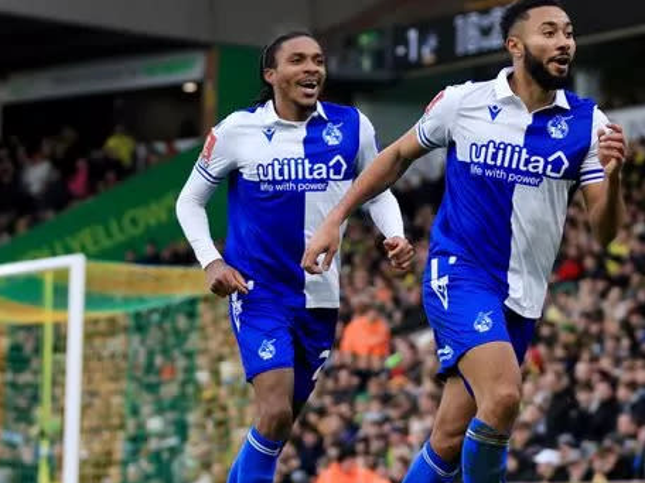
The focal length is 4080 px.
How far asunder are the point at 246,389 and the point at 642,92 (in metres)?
19.8

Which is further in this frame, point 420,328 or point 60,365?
point 420,328

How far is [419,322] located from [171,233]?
1423cm

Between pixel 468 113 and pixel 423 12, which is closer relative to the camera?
pixel 468 113

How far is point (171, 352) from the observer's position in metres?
39.8

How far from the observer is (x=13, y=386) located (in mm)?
40198

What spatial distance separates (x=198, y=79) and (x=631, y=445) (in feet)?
94.9

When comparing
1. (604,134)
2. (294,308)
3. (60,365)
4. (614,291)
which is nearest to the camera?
(604,134)

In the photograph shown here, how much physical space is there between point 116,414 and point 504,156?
22393 mm

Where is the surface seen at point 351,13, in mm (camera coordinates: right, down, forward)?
(469, -3698, 66017)

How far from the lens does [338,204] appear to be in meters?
17.6

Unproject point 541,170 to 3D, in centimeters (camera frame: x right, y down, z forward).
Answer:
(91, -30, 1690)

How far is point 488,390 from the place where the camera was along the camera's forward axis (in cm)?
1619

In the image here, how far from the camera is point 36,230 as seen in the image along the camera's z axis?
66353 millimetres

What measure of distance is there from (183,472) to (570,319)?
842 cm

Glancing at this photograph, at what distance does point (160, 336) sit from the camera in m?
39.8

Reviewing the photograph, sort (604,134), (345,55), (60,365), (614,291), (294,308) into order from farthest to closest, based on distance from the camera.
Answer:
(345,55), (614,291), (60,365), (294,308), (604,134)

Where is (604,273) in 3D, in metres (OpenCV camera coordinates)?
(3.38, 0.38, 48.86)

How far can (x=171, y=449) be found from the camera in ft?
129

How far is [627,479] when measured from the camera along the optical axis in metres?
39.0

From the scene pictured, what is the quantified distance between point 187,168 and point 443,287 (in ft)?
161

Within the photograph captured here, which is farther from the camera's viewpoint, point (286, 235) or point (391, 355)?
point (391, 355)

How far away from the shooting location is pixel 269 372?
18028 mm
